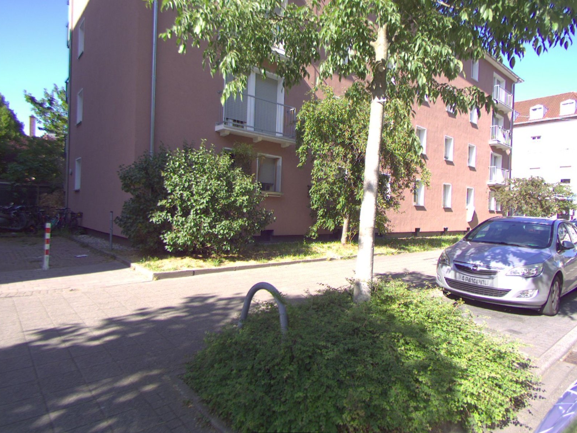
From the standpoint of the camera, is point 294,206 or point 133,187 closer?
point 133,187

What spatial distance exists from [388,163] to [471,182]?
1314 cm

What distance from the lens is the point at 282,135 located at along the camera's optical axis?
1227 centimetres

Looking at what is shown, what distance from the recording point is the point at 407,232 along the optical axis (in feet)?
62.4

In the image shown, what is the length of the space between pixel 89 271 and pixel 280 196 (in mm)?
7095

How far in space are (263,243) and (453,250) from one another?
6.70 metres

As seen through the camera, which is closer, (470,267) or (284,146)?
(470,267)

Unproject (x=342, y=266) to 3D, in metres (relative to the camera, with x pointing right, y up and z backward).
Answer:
(1.34, -1.19, -8.89)

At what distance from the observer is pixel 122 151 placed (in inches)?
418

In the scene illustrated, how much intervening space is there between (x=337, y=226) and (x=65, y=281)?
957 cm

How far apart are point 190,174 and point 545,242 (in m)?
7.46

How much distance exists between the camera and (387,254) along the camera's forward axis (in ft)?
37.3

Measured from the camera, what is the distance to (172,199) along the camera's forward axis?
8169mm

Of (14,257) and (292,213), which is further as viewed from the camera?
(292,213)

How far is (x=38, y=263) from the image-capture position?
789 centimetres

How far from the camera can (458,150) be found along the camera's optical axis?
22099mm

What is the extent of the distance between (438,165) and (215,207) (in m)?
16.2

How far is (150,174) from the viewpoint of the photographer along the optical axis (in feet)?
27.6

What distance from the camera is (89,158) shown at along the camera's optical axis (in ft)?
45.1

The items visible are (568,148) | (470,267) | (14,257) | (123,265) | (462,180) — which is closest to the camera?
(470,267)

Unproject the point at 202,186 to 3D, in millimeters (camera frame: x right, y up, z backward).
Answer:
(-1901, 631, -7905)

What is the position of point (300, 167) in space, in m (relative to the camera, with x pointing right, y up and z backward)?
(0.46, 1.79, -13.57)

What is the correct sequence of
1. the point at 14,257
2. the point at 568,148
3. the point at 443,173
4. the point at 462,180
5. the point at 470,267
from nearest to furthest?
the point at 470,267
the point at 14,257
the point at 443,173
the point at 462,180
the point at 568,148
